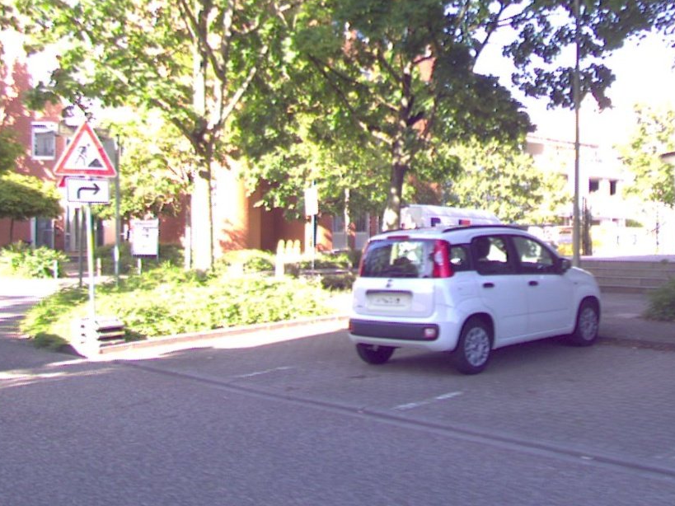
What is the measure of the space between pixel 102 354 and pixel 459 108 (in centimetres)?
833

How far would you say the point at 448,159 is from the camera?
65.8 feet

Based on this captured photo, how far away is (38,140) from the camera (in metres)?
51.6

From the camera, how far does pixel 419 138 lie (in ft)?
52.0

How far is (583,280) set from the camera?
9934mm

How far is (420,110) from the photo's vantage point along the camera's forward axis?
16220mm

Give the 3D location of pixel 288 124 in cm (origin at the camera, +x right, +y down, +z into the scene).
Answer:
(-120, -321, 2134)

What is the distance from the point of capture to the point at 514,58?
18852mm

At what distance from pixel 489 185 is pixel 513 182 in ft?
5.19

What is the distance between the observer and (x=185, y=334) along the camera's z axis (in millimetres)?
11909

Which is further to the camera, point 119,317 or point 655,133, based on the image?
point 655,133

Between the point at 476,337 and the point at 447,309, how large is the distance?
0.50 metres

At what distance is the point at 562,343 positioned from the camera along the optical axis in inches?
409

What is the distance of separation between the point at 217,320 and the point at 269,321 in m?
0.88

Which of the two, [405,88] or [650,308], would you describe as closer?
[650,308]

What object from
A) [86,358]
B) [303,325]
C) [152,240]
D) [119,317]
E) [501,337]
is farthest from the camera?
[152,240]

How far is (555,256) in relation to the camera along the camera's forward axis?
9.72 meters

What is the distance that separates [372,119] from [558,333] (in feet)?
29.4

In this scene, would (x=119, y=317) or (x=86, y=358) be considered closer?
(x=86, y=358)

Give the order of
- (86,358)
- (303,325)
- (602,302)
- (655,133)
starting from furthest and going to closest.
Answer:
(655,133) → (303,325) → (86,358) → (602,302)

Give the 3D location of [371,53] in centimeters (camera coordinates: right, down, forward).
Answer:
(91, -499, 2108)

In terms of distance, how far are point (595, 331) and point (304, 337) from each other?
161 inches

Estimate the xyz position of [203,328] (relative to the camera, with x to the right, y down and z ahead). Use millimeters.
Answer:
(-1923, 1063, 12371)
